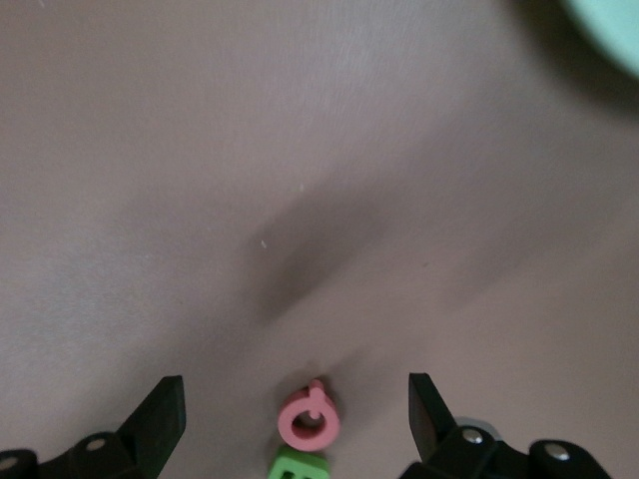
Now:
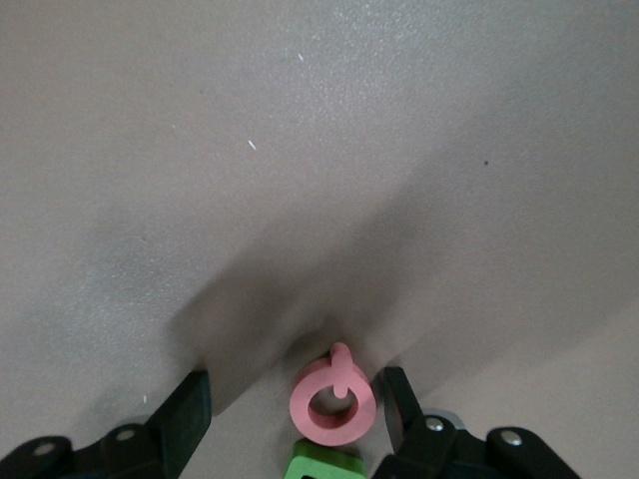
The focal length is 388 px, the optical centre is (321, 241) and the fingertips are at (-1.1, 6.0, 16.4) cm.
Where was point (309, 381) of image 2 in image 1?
[292, 406]
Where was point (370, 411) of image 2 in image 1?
[335, 429]
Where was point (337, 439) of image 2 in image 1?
[311, 446]
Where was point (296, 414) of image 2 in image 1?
[281, 428]
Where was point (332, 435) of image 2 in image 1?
[307, 443]
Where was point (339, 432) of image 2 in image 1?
[312, 442]
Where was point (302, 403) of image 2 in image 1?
[287, 421]
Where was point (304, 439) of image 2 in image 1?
[286, 445]
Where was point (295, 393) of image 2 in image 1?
[282, 414]
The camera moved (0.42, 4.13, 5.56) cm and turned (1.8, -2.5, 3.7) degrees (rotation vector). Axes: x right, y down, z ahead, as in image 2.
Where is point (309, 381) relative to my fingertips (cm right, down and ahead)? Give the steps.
Match in image 1: (292, 406)
Lens distortion: small
With the camera's turn undone = (292, 406) rotated by (-1.8, 2.5, -3.7) degrees = (320, 421)
Parallax in y = 421 - 381 = 40 px
Pixels from centre = 421 - 241 = 180 px
Depth = (focal length * move down - pixels from centre * move ahead) / parallax = (388 * 4.13 - 180 * 5.56) / 40 = (1602.44 - 1000.8) / 40 = 601.64 / 40 = 15.0 cm
Right of the camera = (x - centre x) * depth / focal length = (309 - 321) * 15.0 / 388 = -0.5 cm
Down from the camera = (y - centre y) * depth / focal length = (381 - 241) * 15.0 / 388 = 5.4 cm
Offset = (right, down, depth) - fingertips = (-0.5, 5.4, 15.0) - (-1.1, 6.0, 16.4) = (0.6, -0.6, -1.4) cm
Between the fingers? yes
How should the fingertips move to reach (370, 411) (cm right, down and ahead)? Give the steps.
Match in image 1: (335, 429)
Lens distortion: small
With the camera's turn undone = (335, 429) rotated by (-1.8, 2.5, -3.7) degrees = (365, 443)
Parallax in y = 443 - 411 = 32 px
Pixels from centre = 443 - 241 = 202 px
Depth = (focal length * move down - pixels from centre * move ahead) / parallax = (388 * 4.13 - 202 * 5.56) / 32 = (1602.44 - 1123.12) / 32 = 479.32 / 32 = 15.0 cm
Right of the camera = (x - centre x) * depth / focal length = (370 - 321) * 15.0 / 388 = 1.9 cm
Down from the camera = (y - centre y) * depth / focal length = (411 - 241) * 15.0 / 388 = 6.6 cm
Offset = (right, down, depth) - fingertips = (1.9, 6.6, 15.0) - (-1.1, 6.0, 16.4) = (3.0, 0.6, -1.4) cm
Between the fingers? maybe
